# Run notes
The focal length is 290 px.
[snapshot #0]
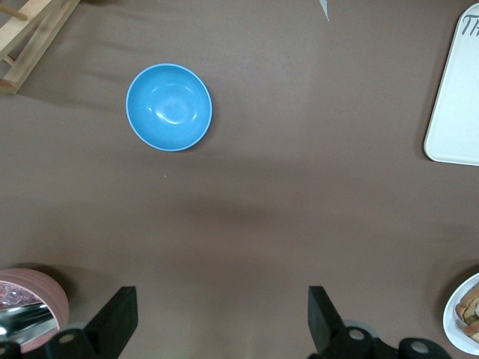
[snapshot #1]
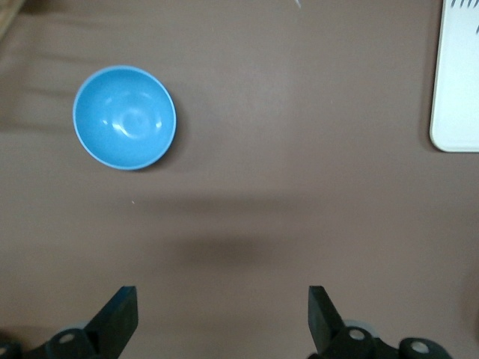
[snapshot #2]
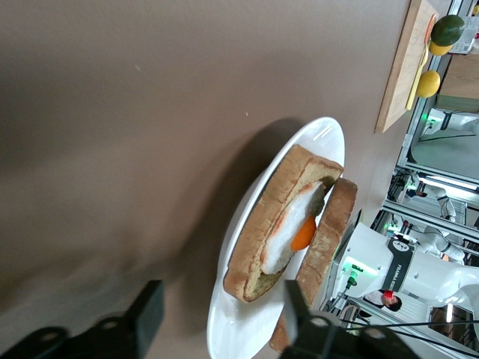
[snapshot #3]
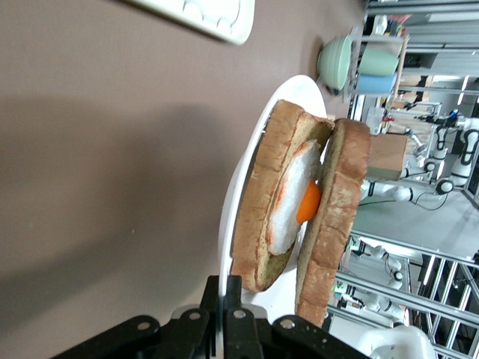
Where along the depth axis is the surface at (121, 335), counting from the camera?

About 10.3 cm

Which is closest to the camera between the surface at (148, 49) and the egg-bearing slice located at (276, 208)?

The egg-bearing slice located at (276, 208)

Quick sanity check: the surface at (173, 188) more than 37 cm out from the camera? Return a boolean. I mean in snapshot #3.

False

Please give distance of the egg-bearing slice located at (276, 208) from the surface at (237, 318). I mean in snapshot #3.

About 8.6 cm

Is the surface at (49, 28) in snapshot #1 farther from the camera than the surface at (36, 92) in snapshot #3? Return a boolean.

True

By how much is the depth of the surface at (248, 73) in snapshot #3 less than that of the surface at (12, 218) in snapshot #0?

16.1 cm

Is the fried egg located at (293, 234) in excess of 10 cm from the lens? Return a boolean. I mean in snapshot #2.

True

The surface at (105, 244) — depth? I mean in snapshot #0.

About 56.6 cm

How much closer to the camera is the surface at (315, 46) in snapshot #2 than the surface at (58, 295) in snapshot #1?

22.4 cm

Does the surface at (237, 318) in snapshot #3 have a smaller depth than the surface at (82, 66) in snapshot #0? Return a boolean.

True

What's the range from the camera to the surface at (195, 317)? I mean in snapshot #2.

About 22.0 cm

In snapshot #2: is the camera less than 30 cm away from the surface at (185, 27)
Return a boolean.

True

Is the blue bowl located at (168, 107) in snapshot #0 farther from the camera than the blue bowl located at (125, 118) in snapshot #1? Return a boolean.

True

